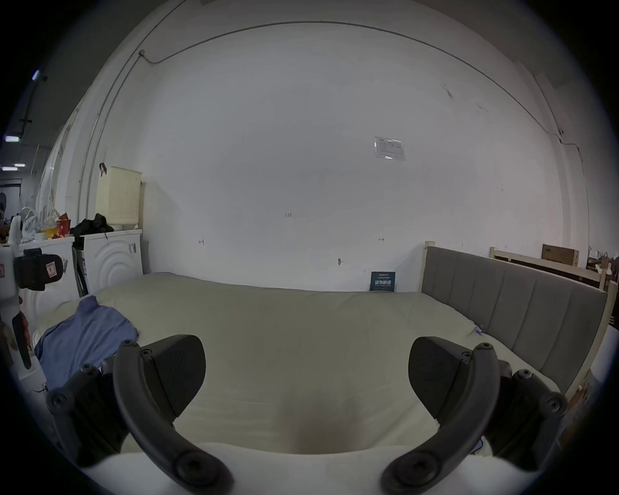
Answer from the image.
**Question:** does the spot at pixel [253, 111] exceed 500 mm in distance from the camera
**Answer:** yes

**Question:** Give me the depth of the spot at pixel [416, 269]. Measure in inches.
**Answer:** 45.4 in

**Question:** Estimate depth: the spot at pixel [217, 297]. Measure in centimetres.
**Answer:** 88.4 cm

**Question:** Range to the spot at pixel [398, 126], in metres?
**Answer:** 1.046 m

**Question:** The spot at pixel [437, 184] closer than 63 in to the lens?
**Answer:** yes

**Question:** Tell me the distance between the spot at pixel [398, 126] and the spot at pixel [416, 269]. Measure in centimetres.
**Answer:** 105.3 cm

